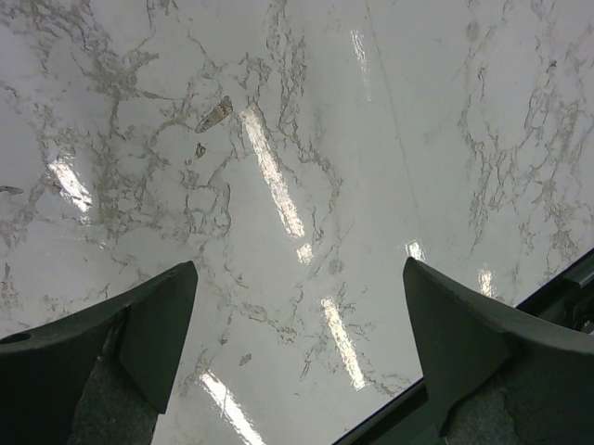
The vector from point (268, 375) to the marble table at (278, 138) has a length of 17.5 centimeters.
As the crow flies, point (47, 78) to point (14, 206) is 6.4 centimeters.
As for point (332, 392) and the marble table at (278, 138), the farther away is point (332, 392).
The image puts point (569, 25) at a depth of 29.4 centimeters.
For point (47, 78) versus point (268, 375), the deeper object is point (268, 375).
